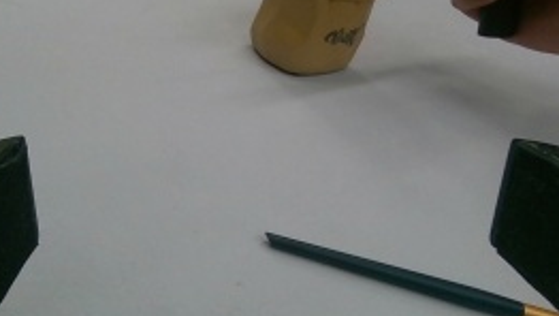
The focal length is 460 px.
Who is nearer to the camera, the spot at pixel (555, 197) or the spot at pixel (455, 105)?
A) the spot at pixel (555, 197) B) the spot at pixel (455, 105)
A
Depth check: which is nearer the camera, the spot at pixel (269, 259) or the spot at pixel (496, 82)?
A) the spot at pixel (496, 82) B) the spot at pixel (269, 259)
B
How far does the spot at pixel (412, 291) lie from the point of view of this shot?
A) 25.9 inches B) 8.1 inches C) 14.5 inches
B
Compare the depth of the spot at pixel (92, 92) and the spot at pixel (242, 54); which is closer to the camera?
A) the spot at pixel (92, 92) B) the spot at pixel (242, 54)
A
Find the distance between the spot at pixel (92, 92) and the spot at pixel (555, 197).
A) 24.3 inches B) 9.1 inches C) 14.9 inches D) 5.6 inches
B
How distant is the spot at pixel (269, 259) from the spot at pixel (412, 291)?
A) 0.6 inches B) 2.4 inches C) 1.2 inches
B
